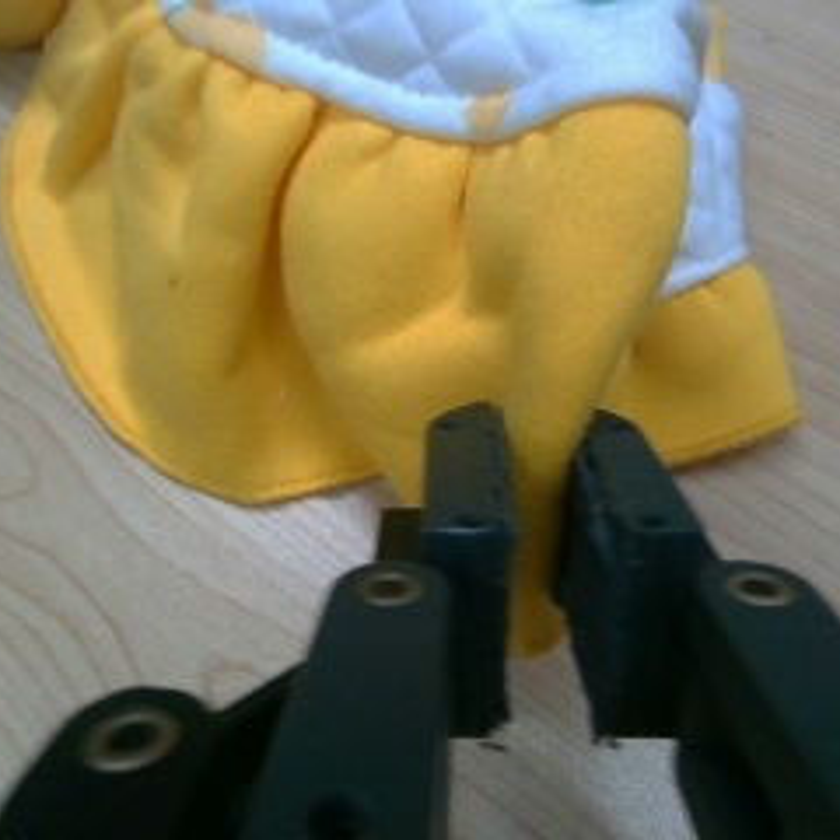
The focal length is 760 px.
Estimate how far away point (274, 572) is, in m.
0.134
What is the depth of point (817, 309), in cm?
16.0
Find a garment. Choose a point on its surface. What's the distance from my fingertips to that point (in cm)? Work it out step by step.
Where the fingertips would meet: pixel (520, 463), depth ≈ 11.2 cm
Garment: pixel (372, 208), depth ≈ 10.5 cm
Ahead = object depth − fingertip depth = 10.5 − 11.2 = -0.7 cm
Right of the fingertips ≈ -2.1 cm
Down from the fingertips ≈ -3.6 cm
Total distance = √(ahead² + right² + down²) = √((-0.7)² + (-2.1)² + (-3.6)²) = 4.2 cm
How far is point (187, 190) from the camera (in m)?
0.128
